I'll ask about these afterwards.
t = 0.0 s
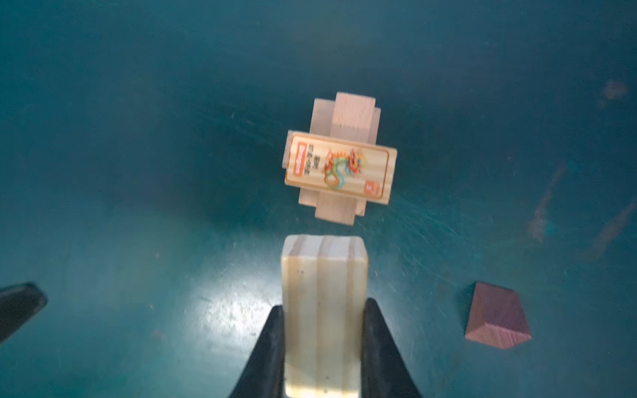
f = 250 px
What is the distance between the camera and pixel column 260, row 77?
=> 19.4 centimetres
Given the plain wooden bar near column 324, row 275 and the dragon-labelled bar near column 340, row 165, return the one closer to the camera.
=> the plain wooden bar
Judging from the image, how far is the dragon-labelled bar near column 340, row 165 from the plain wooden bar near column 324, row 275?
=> 7.1 centimetres
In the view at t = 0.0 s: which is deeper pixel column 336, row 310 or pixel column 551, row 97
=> pixel column 551, row 97
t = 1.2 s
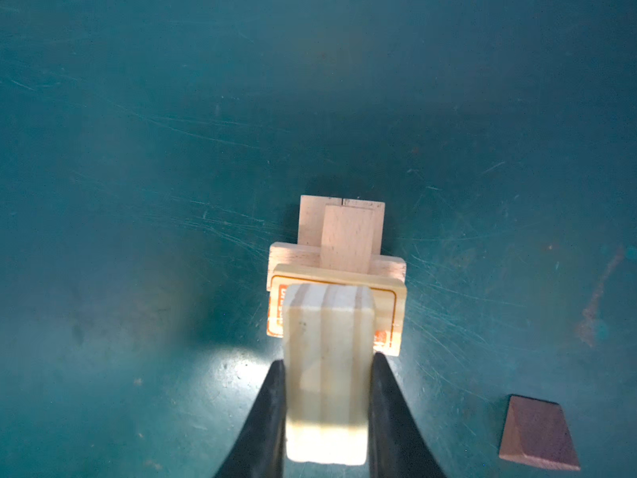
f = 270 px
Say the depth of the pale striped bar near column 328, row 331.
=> 8.3 centimetres
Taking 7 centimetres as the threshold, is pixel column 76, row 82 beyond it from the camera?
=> yes
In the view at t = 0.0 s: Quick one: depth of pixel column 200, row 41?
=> 19.5 centimetres
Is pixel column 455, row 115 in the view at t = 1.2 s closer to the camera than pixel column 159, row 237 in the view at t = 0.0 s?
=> yes
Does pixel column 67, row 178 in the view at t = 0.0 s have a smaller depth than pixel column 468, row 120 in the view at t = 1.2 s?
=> no
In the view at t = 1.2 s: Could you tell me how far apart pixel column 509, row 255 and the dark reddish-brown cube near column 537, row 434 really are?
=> 9.9 centimetres
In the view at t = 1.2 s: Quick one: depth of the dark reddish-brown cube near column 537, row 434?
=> 16.7 centimetres
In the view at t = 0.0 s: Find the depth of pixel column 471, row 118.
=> 18.8 centimetres
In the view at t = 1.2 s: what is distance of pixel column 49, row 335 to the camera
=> 20.4 centimetres
